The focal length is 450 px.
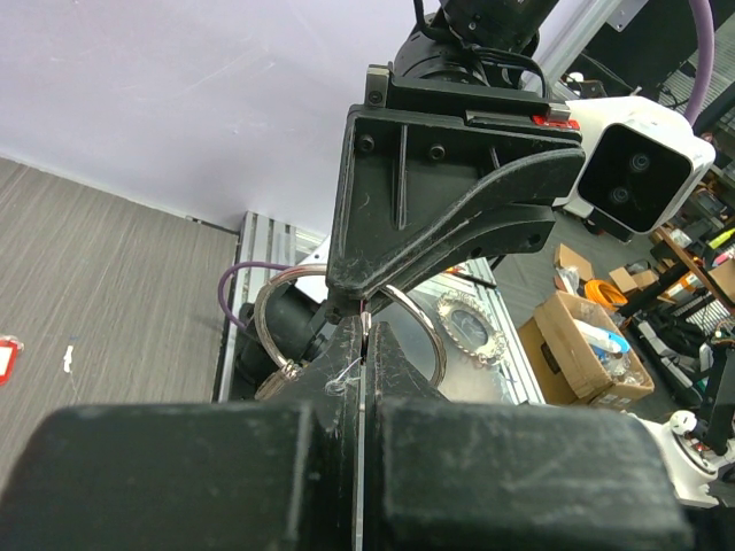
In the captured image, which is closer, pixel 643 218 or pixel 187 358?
pixel 643 218

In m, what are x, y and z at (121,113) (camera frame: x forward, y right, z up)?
(0.630, -0.349, 0.232)

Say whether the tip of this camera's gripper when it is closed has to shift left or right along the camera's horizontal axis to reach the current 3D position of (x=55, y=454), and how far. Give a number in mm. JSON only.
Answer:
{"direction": "left", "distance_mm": 20}

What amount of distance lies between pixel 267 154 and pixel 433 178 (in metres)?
0.57

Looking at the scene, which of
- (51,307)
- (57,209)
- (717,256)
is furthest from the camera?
(717,256)

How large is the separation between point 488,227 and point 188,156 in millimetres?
617

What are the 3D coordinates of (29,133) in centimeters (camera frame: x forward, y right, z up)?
(63.2, -48.1, 20.4)

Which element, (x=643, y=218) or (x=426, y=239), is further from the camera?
(x=643, y=218)

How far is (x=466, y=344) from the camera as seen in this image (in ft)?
2.70

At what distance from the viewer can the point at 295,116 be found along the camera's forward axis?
2.179ft

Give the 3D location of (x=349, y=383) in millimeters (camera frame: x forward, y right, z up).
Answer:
(90, -4, -21)

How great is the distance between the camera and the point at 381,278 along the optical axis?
5.90 inches

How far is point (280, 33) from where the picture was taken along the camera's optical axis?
583 millimetres

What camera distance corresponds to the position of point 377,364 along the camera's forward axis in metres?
0.10

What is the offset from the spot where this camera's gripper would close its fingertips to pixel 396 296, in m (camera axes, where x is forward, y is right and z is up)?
(0.011, 0.012, 0.010)

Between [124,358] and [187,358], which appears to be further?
[187,358]

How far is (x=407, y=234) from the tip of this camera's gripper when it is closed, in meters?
0.04

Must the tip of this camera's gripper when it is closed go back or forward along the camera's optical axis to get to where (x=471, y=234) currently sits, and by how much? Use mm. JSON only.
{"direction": "forward", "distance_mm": 34}

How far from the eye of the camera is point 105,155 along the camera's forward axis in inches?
26.32

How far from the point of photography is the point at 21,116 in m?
0.62

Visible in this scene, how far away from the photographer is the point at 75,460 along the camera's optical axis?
0.03m

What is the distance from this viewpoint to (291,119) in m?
0.67

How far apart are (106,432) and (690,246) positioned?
3587 millimetres

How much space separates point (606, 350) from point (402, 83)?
1097mm

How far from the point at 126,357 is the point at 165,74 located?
378 millimetres

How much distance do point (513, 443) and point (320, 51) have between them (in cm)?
65.8

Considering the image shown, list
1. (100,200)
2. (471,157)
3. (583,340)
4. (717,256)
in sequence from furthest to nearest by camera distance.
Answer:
(717,256), (583,340), (100,200), (471,157)
